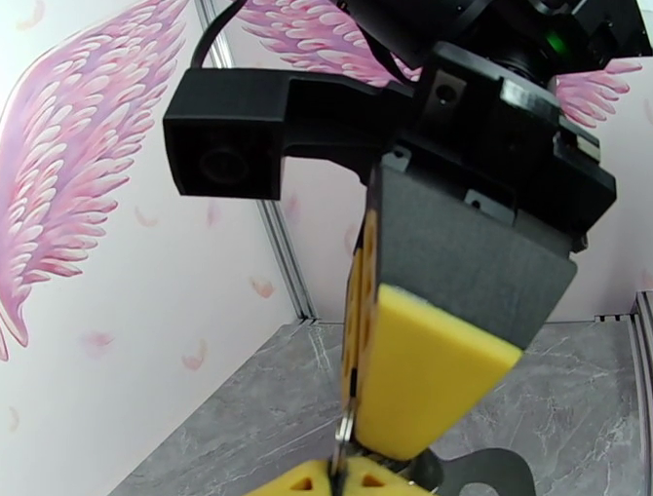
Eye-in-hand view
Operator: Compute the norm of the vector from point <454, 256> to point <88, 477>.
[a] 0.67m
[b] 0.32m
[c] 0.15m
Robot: a
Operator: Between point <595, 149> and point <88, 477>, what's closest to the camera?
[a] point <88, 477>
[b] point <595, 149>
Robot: b
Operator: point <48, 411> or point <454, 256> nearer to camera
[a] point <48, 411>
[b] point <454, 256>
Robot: b
